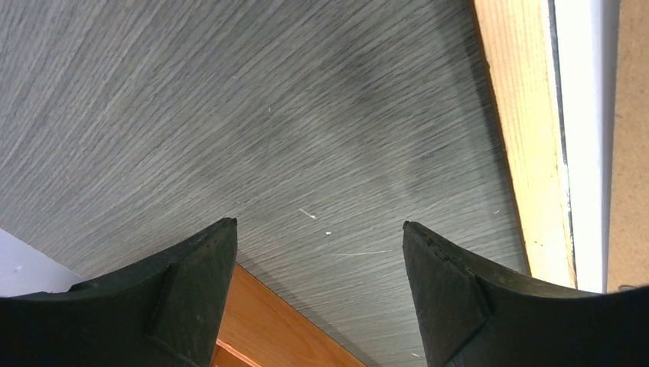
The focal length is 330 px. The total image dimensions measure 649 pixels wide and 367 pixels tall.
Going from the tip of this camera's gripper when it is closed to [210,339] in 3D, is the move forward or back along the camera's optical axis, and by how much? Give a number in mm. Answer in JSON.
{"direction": "back", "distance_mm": 35}

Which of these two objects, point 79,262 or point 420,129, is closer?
point 420,129

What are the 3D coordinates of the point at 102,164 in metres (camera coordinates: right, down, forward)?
(-0.127, -0.012, 0.188)

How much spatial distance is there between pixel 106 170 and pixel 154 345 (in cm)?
15.1

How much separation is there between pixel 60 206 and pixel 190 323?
0.628 feet

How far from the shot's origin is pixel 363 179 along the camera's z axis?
15.8cm

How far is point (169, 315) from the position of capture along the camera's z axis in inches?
3.32

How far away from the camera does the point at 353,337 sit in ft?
0.86

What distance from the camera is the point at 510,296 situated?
0.07 meters

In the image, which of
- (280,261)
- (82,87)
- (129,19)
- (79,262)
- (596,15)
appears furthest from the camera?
(79,262)

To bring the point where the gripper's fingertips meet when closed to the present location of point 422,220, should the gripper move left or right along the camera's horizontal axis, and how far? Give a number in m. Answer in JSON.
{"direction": "right", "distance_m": 0.053}

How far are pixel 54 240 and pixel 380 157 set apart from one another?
10.53 inches

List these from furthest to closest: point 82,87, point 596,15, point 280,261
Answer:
point 280,261 → point 82,87 → point 596,15

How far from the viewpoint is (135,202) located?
0.21 m

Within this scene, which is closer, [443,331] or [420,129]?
[443,331]

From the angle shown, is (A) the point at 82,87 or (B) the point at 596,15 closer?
(B) the point at 596,15

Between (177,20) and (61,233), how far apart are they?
214 mm

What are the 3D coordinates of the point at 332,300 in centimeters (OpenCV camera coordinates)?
(0.6, 8.1, 23.3)

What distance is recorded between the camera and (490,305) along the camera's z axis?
0.07m

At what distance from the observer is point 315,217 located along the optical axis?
0.18 m

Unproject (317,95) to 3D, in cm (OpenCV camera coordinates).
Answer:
(-0.3, -3.7, 13.5)

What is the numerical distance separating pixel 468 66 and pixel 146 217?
7.99 inches

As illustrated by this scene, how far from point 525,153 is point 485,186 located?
37 millimetres

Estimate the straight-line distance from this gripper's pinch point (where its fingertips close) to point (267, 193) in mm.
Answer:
42

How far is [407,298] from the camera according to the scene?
0.703 ft

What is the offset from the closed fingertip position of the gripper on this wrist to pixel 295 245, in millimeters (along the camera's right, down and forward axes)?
(-15, 18, 52)

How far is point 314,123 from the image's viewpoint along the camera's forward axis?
144 millimetres
